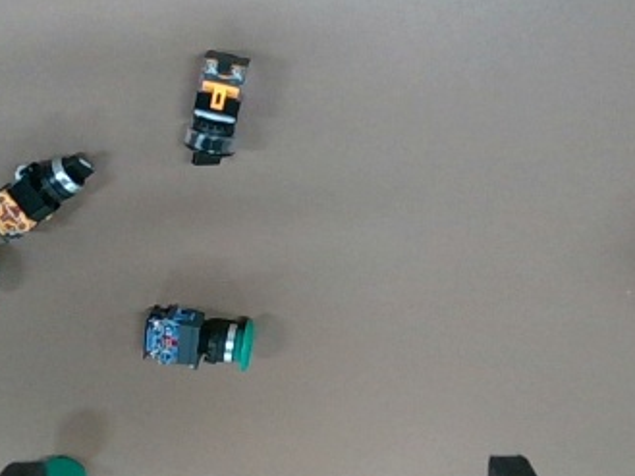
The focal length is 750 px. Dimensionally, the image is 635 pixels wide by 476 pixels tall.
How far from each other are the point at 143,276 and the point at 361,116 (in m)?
0.201

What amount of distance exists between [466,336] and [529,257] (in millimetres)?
79

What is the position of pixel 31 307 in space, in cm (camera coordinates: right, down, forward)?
(-21.6, 5.2, 56.7)

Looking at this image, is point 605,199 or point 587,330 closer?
point 605,199

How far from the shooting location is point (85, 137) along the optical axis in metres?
0.524

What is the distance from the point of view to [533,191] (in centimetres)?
54.4

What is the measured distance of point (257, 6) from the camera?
496 mm

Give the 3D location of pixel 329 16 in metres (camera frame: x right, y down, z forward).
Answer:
(0.008, -0.151, 0.500)

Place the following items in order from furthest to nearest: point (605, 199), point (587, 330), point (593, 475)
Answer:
point (593, 475) → point (587, 330) → point (605, 199)

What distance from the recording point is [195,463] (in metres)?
0.617

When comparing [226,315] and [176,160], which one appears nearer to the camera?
[176,160]

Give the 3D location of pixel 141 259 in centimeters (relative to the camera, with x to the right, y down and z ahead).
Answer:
(-13.0, 1.5, 55.6)

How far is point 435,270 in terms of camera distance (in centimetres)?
56.4

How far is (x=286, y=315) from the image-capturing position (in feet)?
1.882

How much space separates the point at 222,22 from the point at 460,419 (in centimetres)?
35.9

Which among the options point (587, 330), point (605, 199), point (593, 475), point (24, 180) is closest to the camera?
point (24, 180)

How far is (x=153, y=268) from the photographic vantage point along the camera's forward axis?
1.832 ft

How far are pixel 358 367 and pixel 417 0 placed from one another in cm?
27.9

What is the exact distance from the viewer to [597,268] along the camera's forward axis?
56.6 cm

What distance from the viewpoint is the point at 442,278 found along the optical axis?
566 mm

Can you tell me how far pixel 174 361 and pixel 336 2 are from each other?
28.2cm

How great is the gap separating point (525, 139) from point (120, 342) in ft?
1.113

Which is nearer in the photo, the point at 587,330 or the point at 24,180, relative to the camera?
the point at 24,180
